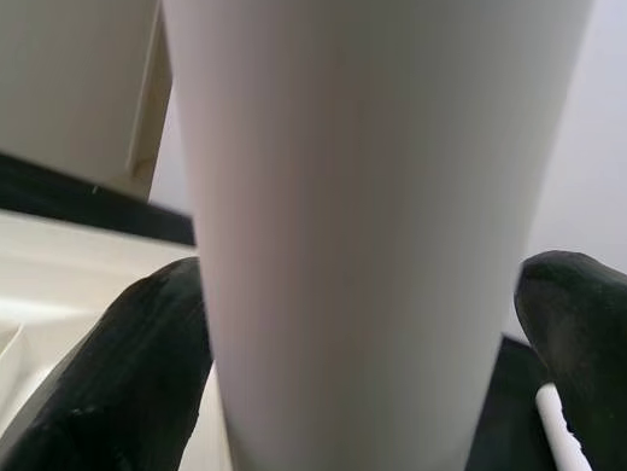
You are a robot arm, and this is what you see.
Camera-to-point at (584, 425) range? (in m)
It's roughly 0.072 m from the lens.

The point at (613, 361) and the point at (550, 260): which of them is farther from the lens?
The more distant is the point at (550, 260).

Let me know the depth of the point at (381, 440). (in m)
Roughly 0.061 m from the viewpoint.

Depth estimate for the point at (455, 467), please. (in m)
The depth is 0.074 m.

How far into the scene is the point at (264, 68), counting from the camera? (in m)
The depth is 0.044 m.

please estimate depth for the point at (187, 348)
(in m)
0.072 m, roughly.

